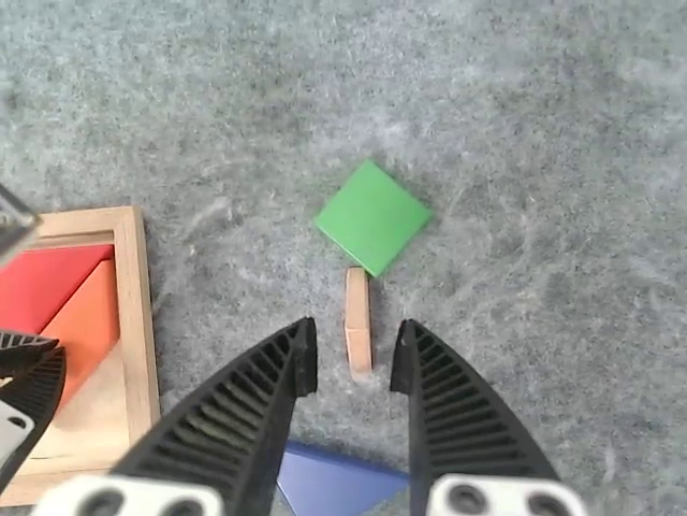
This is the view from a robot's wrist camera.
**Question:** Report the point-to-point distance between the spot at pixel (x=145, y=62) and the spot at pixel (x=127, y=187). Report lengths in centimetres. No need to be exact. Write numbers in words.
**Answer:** Six centimetres.

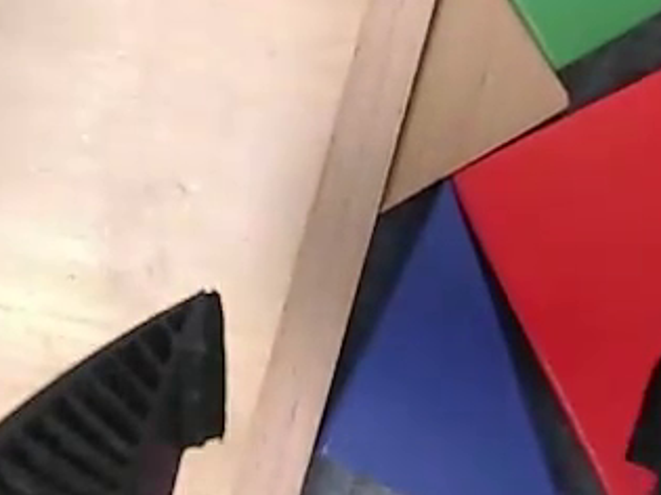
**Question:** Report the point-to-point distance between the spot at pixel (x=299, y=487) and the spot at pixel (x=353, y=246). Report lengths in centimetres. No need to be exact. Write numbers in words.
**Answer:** Four centimetres.

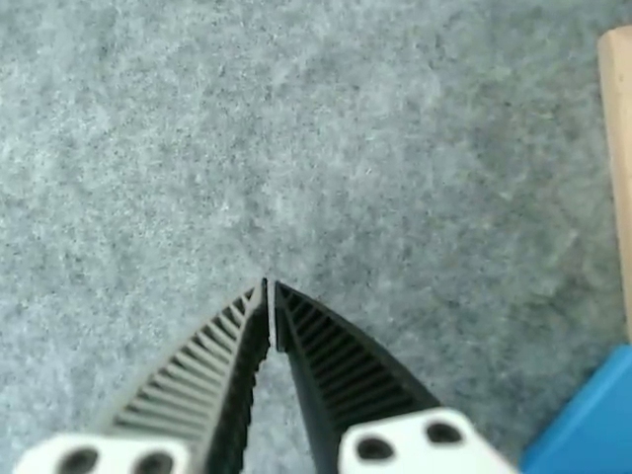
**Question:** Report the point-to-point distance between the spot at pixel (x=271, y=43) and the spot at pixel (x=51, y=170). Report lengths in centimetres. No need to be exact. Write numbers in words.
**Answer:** Ten centimetres.

